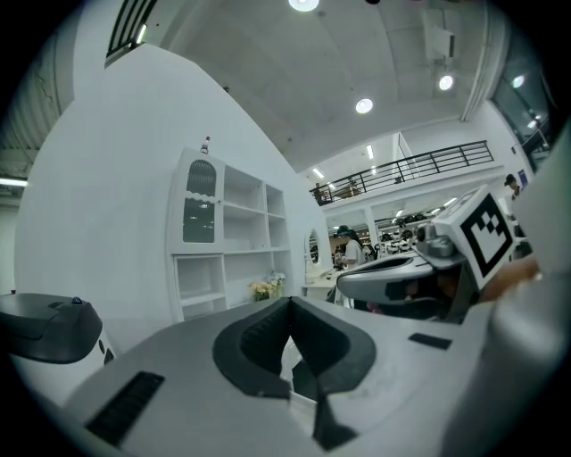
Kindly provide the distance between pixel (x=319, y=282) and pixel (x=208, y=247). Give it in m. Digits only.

1.60

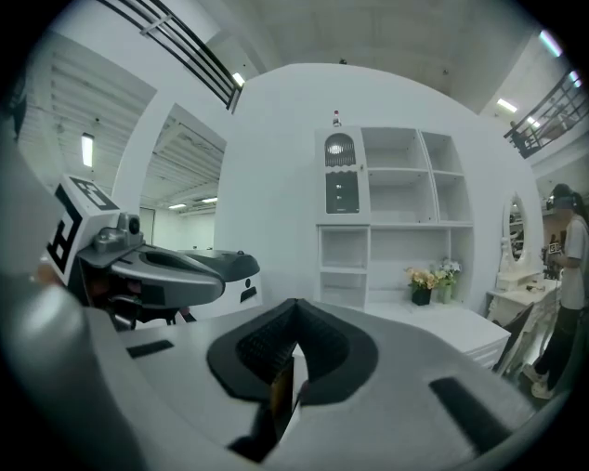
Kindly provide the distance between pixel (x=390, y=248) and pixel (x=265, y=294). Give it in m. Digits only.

1.07

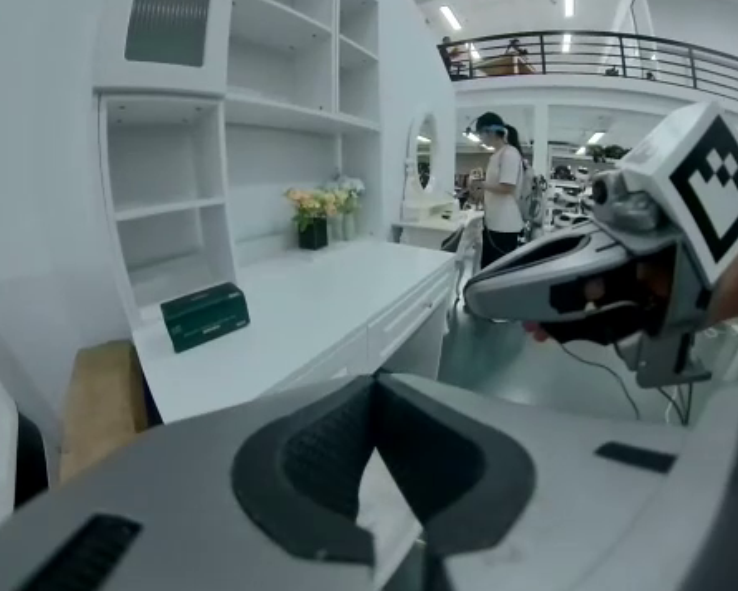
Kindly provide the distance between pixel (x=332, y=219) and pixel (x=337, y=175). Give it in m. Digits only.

0.21

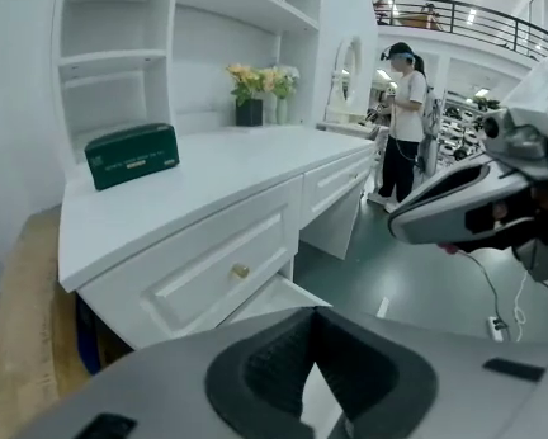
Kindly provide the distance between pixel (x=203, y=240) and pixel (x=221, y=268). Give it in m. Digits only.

0.07

